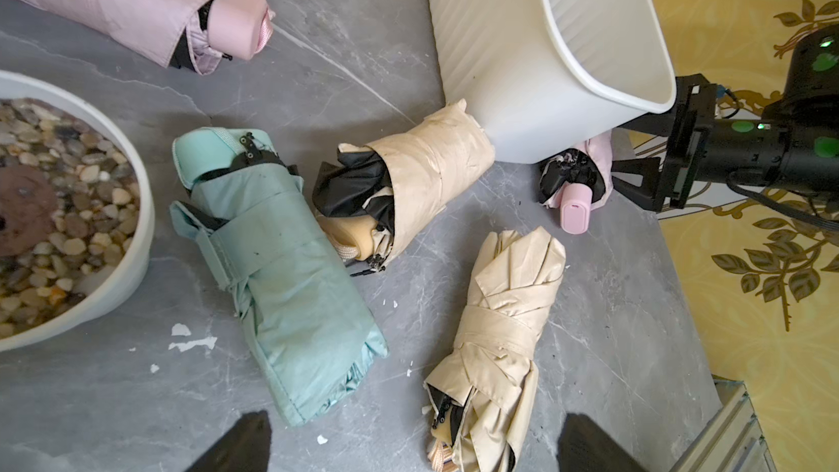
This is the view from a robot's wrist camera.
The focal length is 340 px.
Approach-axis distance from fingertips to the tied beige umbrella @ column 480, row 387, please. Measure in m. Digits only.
0.104
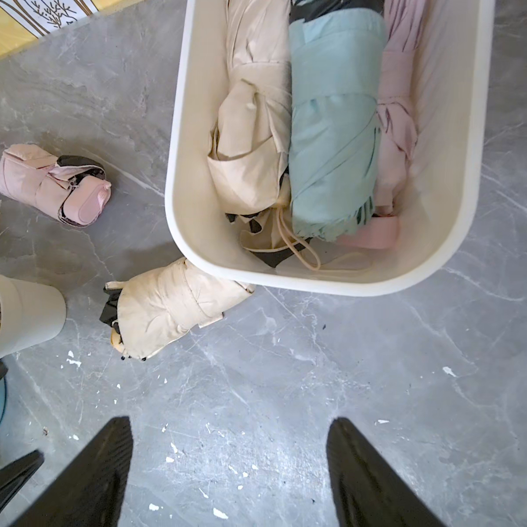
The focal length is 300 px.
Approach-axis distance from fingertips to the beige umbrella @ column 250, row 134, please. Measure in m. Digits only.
0.155
